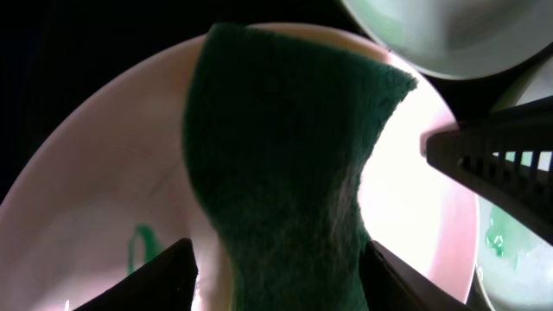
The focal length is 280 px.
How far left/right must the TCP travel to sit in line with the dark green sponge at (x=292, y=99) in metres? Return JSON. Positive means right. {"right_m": 0.005}
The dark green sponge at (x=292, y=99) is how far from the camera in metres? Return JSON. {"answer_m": 0.076}
